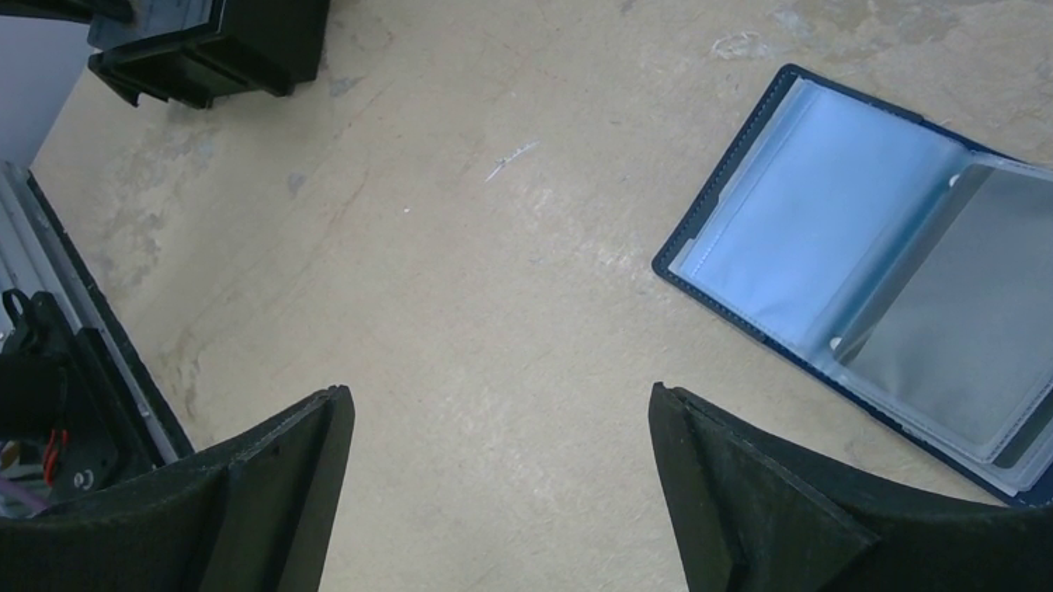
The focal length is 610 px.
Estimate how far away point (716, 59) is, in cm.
27.8
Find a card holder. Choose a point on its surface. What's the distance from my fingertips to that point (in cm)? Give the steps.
Where the fingertips would meet: at (501, 372), depth ≈ 14.8 cm
Card holder: at (885, 247), depth ≈ 22.3 cm
Ahead = object depth - fingertip depth = 22.3 - 14.8 = 7.5 cm
Right of the fingertips ≈ 14.0 cm
Down from the fingertips ≈ -3.2 cm
Total distance = sqrt(ahead^2 + right^2 + down^2) = sqrt(7.5^2 + 14.0^2 + (-3.2)^2) = 16.2 cm
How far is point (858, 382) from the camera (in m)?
0.214
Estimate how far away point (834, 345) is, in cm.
22.4
